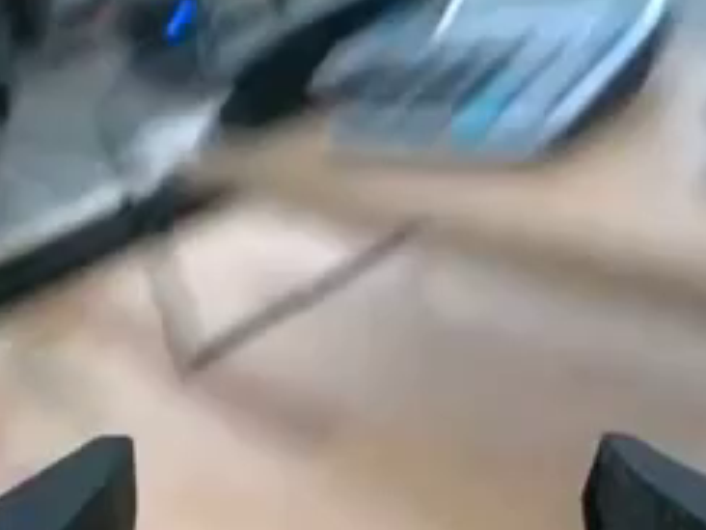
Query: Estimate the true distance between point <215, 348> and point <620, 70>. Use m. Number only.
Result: 0.378
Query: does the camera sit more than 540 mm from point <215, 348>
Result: Yes.
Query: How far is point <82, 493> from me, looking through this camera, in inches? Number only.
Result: 3.4
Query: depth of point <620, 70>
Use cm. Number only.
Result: 48.2
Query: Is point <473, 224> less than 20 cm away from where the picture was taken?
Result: No.
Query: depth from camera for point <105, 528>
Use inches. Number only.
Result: 3.5
